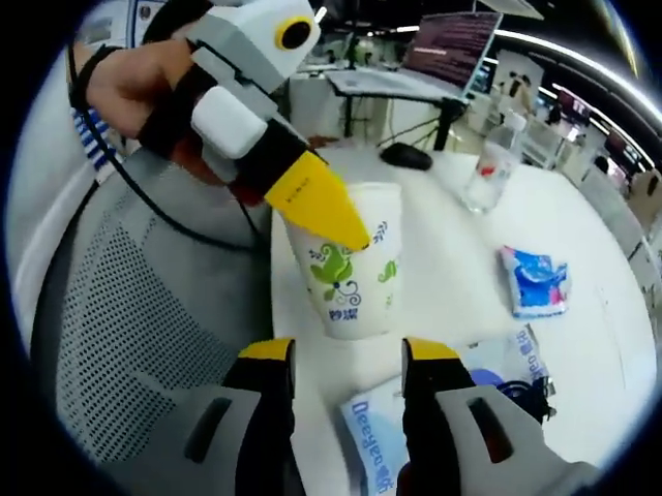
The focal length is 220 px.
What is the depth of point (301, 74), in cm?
122.5
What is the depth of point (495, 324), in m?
0.18
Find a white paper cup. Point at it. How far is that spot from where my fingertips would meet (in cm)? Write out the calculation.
Where the fingertips would meet: pixel (360, 332), depth ≈ 12.8 cm
White paper cup: pixel (355, 289), depth ≈ 10.7 cm
Forward = object depth - fingertip depth = 10.7 - 12.8 = -2.1 cm
Right of the fingertips ≈ -0.5 cm
Down from the fingertips ≈ -3.2 cm
Total distance = √(forward² + right² + down²) = √((-2.1)² + (-0.5)² + (-3.2)²) = 3.9 cm
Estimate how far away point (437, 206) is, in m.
0.31
